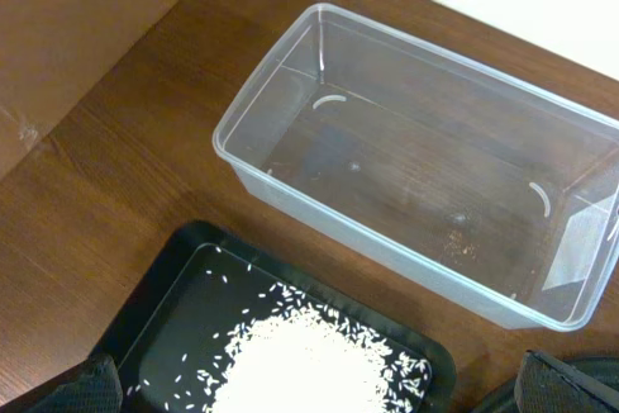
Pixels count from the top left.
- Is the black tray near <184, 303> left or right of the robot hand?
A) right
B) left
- B
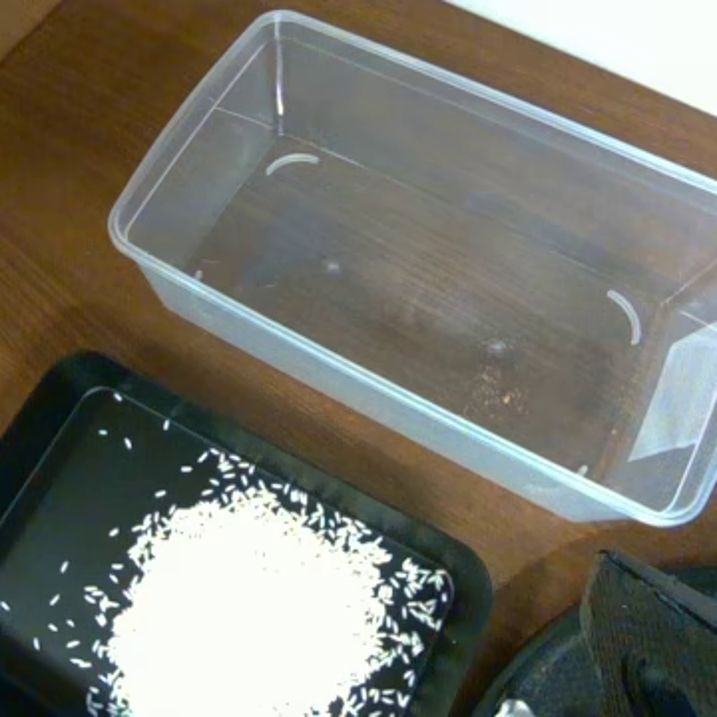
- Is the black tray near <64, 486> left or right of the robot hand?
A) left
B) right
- A
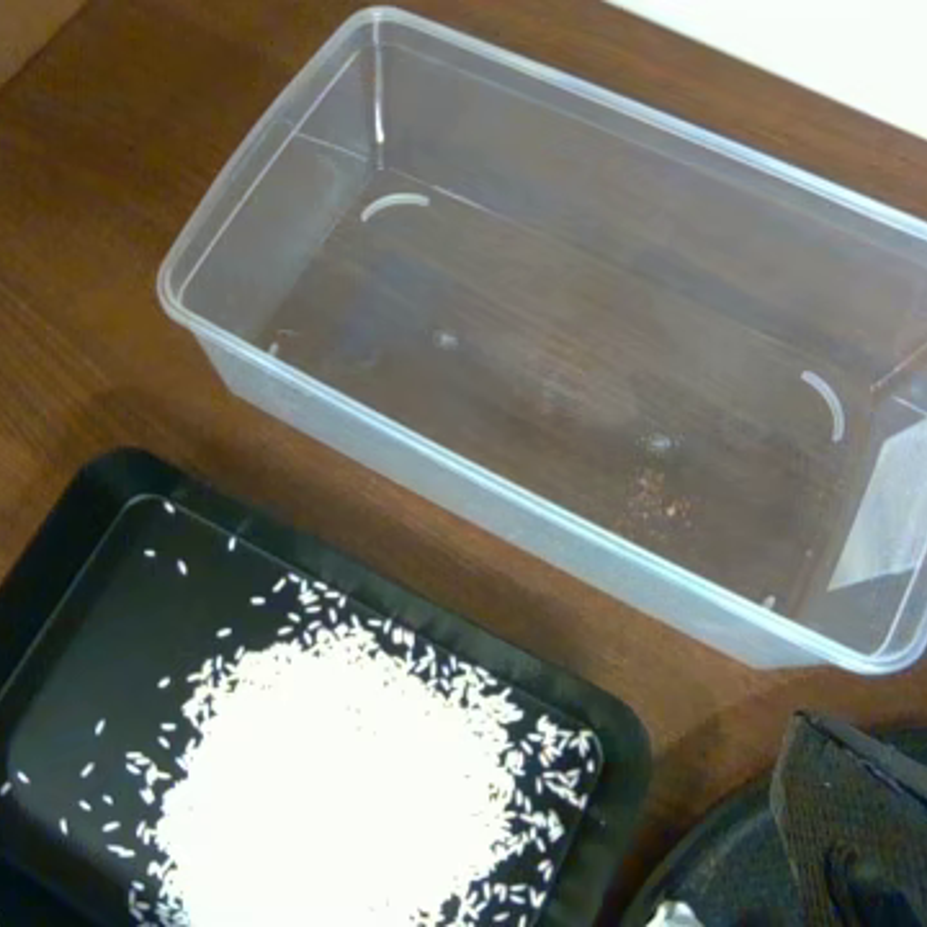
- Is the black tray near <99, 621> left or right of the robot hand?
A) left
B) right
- A
